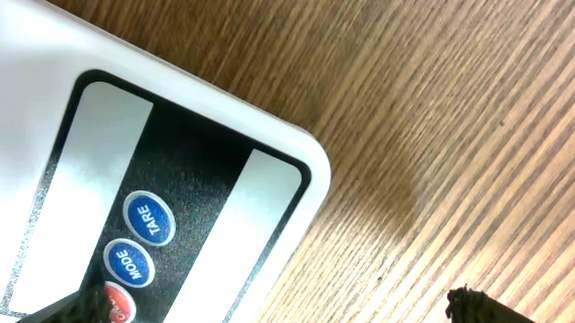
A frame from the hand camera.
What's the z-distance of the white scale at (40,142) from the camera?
About 0.079 metres
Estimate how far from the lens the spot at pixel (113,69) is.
About 0.077 metres
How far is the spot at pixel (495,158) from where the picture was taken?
About 0.108 metres
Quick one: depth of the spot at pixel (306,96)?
About 0.100 metres
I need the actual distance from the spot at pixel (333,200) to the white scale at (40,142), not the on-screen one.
About 0.075 metres
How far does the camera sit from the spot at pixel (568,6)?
About 0.097 metres
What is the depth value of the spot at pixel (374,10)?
About 0.095 metres
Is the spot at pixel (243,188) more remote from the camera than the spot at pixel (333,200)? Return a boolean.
False
